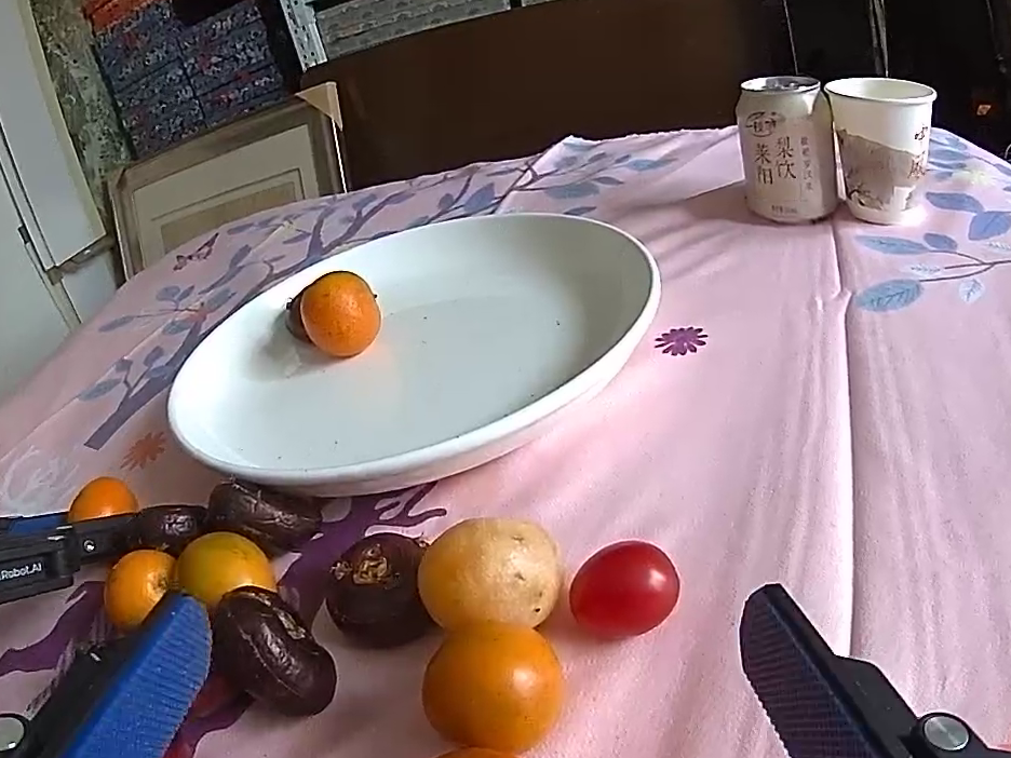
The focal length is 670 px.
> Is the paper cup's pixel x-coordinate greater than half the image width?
yes
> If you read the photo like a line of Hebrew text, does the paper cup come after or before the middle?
before
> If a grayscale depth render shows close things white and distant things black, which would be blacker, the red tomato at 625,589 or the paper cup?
the paper cup
